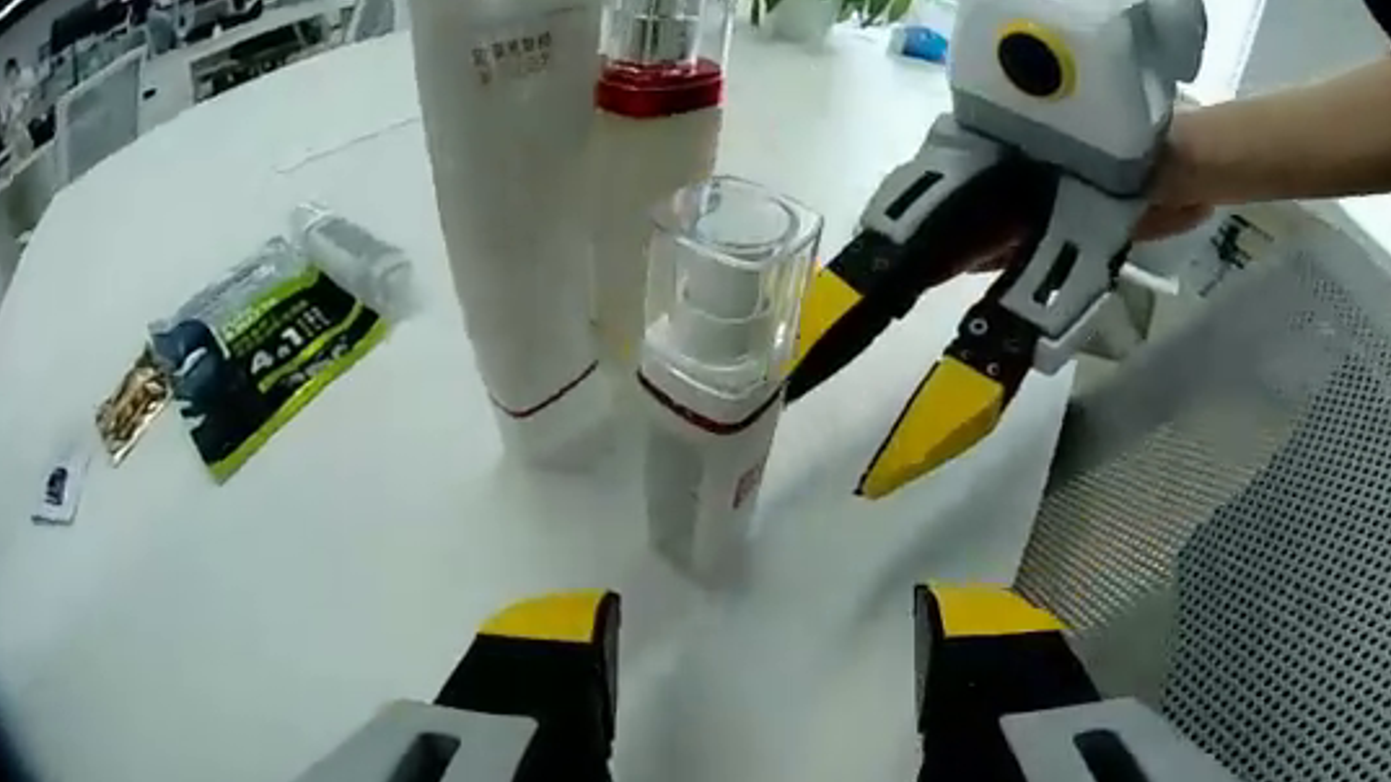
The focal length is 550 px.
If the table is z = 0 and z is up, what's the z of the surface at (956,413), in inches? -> 2.7
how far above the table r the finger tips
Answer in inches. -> 2.0
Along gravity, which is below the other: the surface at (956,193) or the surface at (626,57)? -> surface at (956,193)
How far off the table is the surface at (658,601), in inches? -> 0.0
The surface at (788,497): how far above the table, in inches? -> 0.0
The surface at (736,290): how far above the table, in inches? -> 4.3
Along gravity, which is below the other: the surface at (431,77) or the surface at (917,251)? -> surface at (917,251)
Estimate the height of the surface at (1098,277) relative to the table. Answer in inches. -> 4.2
